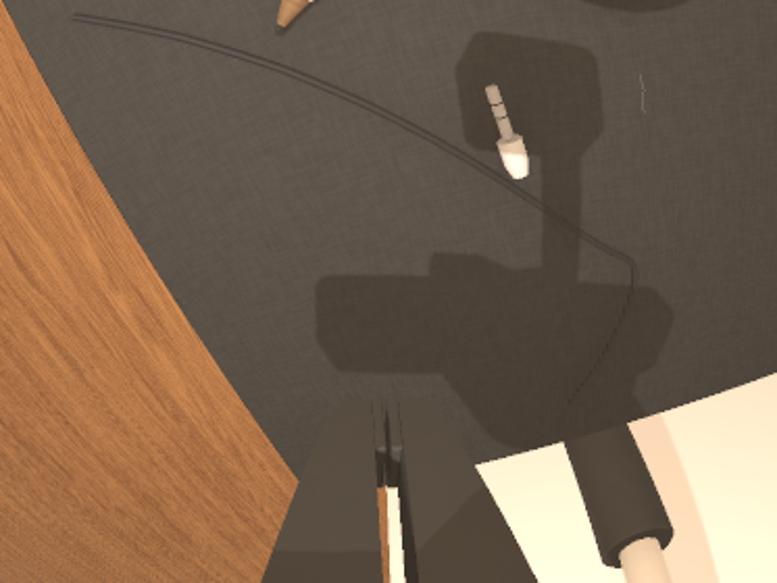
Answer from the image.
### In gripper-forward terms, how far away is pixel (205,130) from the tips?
180 mm

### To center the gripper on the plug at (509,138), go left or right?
right

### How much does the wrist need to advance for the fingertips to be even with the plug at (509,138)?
166 mm

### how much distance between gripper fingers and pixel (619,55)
234 mm

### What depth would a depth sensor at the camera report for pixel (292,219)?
274 mm

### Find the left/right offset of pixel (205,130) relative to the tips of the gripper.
left: 80 mm

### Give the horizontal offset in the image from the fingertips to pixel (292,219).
left: 36 mm

